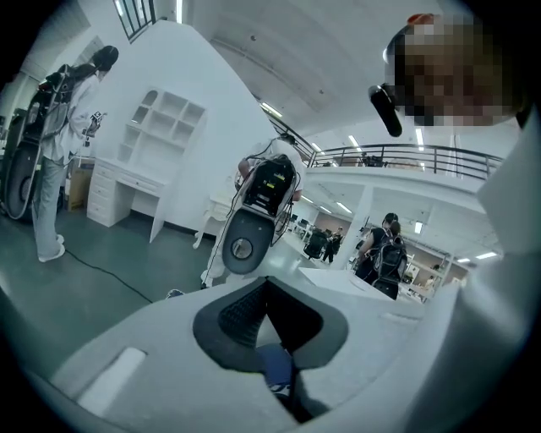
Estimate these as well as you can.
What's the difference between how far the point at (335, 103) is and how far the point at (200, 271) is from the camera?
Approx. 8.1 feet.
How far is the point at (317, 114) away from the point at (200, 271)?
Approx. 22.4 feet.
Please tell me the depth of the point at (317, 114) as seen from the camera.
Approx. 15.3 feet.
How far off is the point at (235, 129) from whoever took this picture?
Approx. 6.0 feet.
